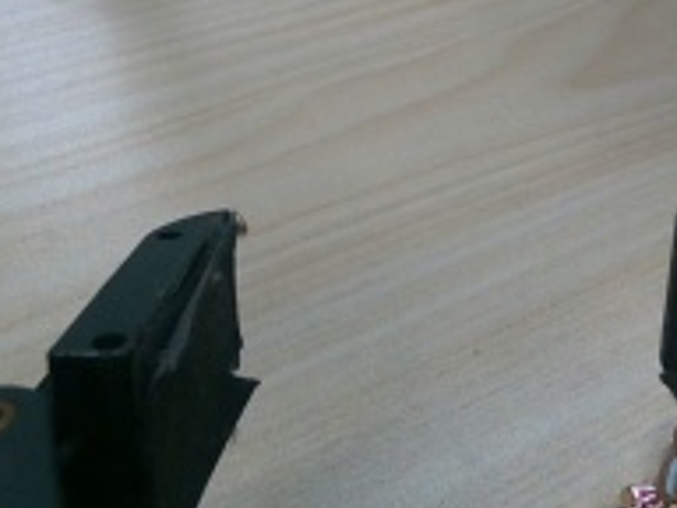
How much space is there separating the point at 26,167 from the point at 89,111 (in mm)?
22

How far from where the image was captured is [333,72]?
19.8 centimetres

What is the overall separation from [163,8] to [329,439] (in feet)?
0.466

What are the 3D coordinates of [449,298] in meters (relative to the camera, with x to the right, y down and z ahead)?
(0.022, 0.008, 0.149)

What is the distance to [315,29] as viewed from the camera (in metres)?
0.211

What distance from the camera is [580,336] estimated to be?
0.143 m

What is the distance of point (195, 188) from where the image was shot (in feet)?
0.554

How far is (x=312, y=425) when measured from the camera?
0.131 meters

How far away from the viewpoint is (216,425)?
8.6 centimetres

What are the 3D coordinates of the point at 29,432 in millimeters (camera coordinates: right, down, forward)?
(-25, 14, 64)

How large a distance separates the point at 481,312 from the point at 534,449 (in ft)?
0.095

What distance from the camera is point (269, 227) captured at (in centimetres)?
16.1

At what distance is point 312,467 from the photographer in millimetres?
126

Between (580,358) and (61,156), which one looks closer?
(580,358)

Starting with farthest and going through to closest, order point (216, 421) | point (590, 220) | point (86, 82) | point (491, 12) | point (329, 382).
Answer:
1. point (491, 12)
2. point (86, 82)
3. point (590, 220)
4. point (329, 382)
5. point (216, 421)

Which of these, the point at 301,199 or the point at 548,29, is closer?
the point at 301,199

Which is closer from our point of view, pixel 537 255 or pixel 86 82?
pixel 537 255

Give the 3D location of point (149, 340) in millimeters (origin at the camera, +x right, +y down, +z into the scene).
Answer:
(-17, 8, 70)

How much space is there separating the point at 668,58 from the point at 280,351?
5.48 inches

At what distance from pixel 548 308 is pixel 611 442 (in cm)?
2.9

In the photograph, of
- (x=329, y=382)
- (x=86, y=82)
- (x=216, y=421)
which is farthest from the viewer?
(x=86, y=82)

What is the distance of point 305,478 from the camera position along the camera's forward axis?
125 mm
